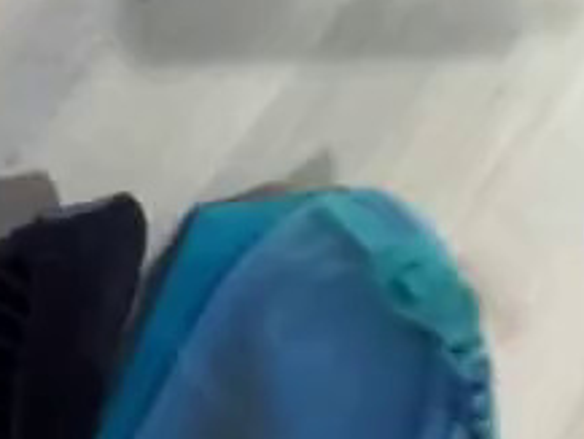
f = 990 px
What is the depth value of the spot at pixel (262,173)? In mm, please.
286 mm
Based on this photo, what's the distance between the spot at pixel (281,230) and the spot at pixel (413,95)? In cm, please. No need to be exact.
8 cm
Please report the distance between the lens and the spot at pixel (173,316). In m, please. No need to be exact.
0.26 m
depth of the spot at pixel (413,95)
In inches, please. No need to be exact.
12 in
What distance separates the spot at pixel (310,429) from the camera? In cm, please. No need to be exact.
22 cm
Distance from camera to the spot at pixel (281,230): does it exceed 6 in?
yes
